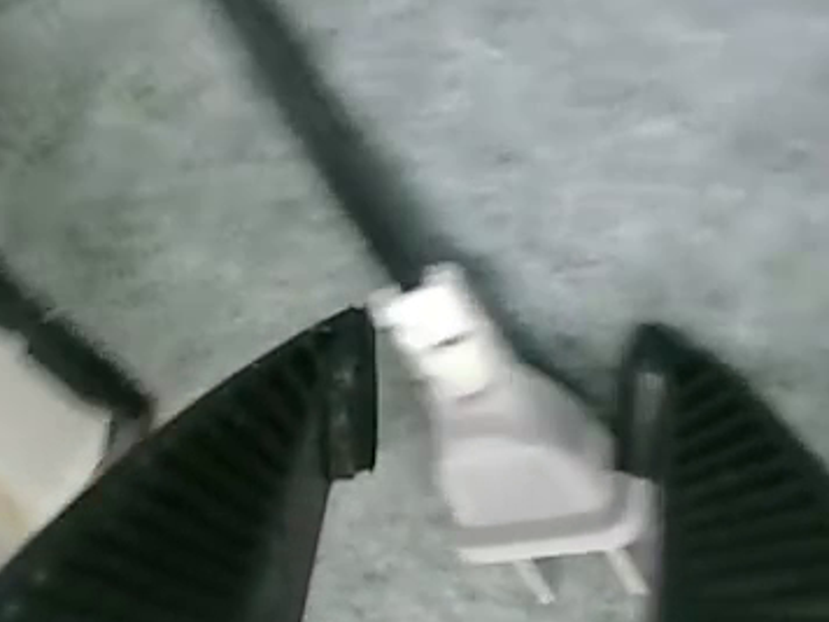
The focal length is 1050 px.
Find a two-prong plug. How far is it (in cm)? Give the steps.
Location: (497, 443)
Opposite edges: (431, 466), (583, 412)
Span in pixels = √((583 − 431)² + (466 − 412)²) = 161 px
Actual span ≈ 1.9 cm
Depth = focal length × actual span / span in pixels = 1050 × 1.9 / 161 = 12.4 cm
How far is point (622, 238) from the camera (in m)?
0.108
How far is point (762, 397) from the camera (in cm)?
11.5
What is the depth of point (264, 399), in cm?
10.8
